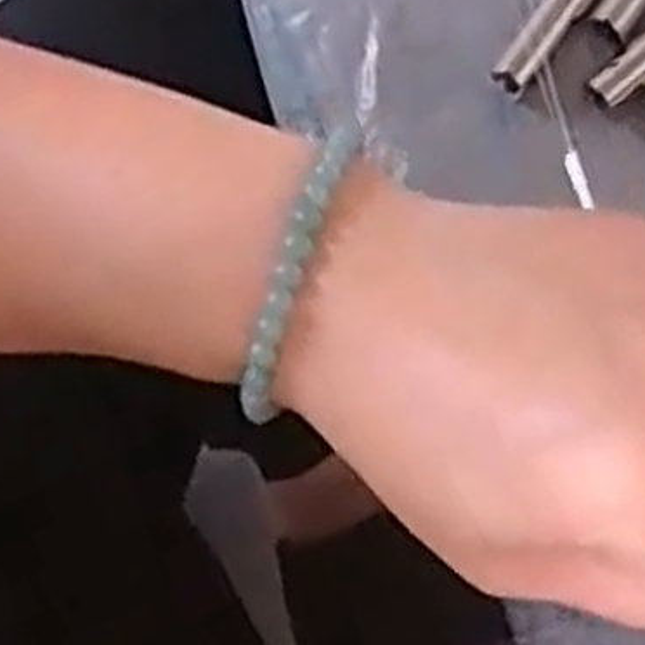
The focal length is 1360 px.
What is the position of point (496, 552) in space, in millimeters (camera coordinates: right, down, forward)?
(33, 44, 257)

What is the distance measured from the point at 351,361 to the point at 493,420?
3.0 centimetres

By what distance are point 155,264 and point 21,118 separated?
0.053 m

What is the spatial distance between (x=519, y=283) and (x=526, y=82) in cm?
10.2

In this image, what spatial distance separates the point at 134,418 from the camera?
0.519m

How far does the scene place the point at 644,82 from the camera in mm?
337

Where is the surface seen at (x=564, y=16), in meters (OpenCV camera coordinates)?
(0.061, -0.078, 0.342)

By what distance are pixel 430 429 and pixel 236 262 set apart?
0.049 meters

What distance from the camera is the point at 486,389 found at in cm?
24.6

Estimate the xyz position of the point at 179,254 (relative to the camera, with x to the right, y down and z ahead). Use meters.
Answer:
(-0.027, -0.013, 0.268)

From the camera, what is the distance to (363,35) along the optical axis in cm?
35.2

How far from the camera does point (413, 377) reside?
0.253 m

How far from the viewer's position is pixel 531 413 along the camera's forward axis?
0.241m

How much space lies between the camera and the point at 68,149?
0.291m

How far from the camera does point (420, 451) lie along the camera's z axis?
0.833 feet

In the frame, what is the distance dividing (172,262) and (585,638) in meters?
0.132

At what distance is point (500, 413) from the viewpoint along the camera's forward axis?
0.245 metres
